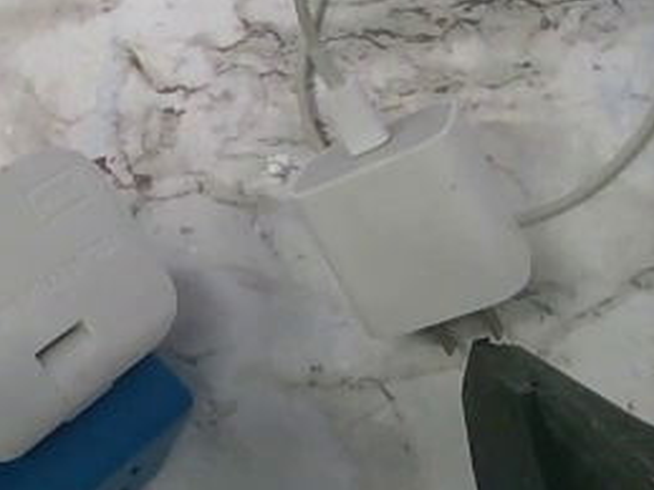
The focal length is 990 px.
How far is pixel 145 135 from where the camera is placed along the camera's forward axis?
29.4 cm

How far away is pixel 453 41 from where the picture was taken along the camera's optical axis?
25.6 cm

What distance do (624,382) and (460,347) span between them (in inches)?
1.57

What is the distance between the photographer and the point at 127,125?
0.972 ft

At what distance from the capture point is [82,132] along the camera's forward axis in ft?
0.996

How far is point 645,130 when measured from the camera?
0.774ft

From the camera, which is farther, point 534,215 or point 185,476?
point 185,476

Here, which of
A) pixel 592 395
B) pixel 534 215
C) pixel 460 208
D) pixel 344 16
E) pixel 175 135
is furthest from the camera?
pixel 175 135

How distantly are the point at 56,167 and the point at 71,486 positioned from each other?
7.4 centimetres

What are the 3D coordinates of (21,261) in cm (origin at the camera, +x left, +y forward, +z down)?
(6.9, 21.7, 0.4)

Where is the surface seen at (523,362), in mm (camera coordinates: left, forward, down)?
(-26, 133, 15)

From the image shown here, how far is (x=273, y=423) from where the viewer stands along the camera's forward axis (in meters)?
0.276

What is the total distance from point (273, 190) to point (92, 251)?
0.065 meters

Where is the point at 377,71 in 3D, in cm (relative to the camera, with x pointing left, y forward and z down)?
(-1.3, 26.4, -4.6)

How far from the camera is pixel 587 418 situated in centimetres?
11.0

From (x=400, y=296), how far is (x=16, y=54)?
16.2 centimetres

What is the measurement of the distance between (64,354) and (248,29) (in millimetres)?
112

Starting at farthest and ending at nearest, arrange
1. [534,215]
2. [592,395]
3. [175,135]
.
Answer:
1. [175,135]
2. [534,215]
3. [592,395]

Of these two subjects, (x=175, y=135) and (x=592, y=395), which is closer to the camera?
(x=592, y=395)

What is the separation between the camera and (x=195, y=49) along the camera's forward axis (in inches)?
11.29

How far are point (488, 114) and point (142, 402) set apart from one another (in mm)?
112

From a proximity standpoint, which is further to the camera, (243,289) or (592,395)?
(243,289)

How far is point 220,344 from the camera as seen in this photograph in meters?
0.283
